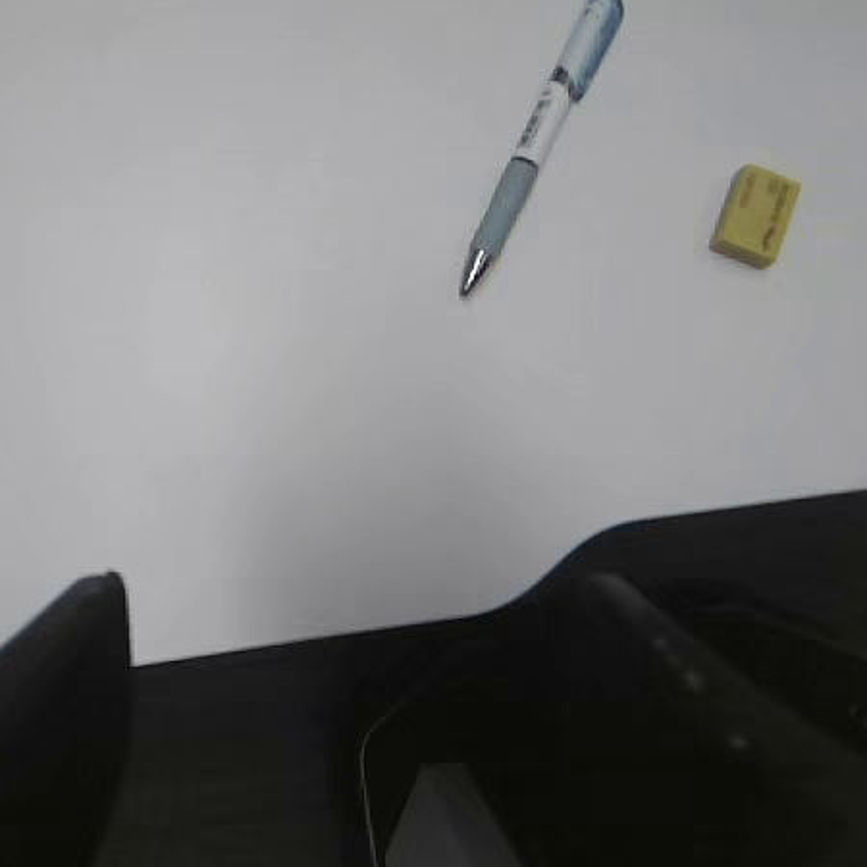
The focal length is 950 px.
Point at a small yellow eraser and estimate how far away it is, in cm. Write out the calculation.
Location: (754, 222)
Opposite edges: (740, 259), (771, 174)
Size in pixels = √((771 − 740)² + (259 − 174)²) = 90 px
True size ≈ 3.3 cm
Depth = focal length × true size / size in pixels = 950 × 3.3 / 90 = 34.8 cm
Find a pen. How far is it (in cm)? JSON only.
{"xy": [596, 29], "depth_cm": 35.8}
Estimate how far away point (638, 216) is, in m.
0.353
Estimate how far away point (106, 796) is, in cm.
11.1
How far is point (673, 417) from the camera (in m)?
0.341
